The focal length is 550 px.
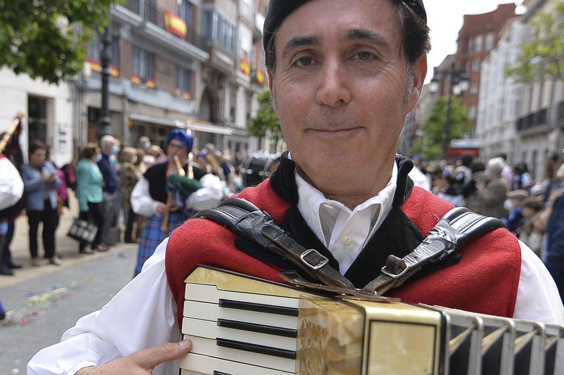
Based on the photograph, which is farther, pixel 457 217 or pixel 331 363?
pixel 457 217

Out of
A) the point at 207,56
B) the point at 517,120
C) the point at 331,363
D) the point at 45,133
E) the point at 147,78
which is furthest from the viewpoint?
the point at 517,120

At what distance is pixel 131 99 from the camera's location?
75.3ft

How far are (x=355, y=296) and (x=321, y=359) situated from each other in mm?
196

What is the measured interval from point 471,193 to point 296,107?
11.3 metres

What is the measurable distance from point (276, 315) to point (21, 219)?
13.2m

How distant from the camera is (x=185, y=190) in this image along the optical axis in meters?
5.43

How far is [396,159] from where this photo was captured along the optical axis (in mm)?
1565

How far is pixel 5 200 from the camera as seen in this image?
4728mm

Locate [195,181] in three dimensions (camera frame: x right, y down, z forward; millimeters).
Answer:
(-878, -51, 5513)

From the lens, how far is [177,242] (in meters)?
1.31

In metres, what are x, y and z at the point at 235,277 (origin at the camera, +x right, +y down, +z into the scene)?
(-0.10, 0.19, 1.12)

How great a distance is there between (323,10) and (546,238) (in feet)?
10.6

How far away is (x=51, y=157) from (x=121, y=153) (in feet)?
27.4

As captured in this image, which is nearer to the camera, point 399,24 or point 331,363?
point 331,363

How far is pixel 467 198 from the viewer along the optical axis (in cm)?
1175

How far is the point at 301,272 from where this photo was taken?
4.07 ft

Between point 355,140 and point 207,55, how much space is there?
30.2m

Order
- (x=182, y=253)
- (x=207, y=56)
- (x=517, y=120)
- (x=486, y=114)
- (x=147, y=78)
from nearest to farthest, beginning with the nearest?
(x=182, y=253)
(x=147, y=78)
(x=207, y=56)
(x=517, y=120)
(x=486, y=114)

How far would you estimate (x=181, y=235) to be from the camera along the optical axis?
132cm

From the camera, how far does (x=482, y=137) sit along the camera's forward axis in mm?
51385

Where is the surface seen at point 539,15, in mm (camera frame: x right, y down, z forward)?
(6764, -4495, 15509)

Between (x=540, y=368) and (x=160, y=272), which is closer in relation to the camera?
(x=540, y=368)
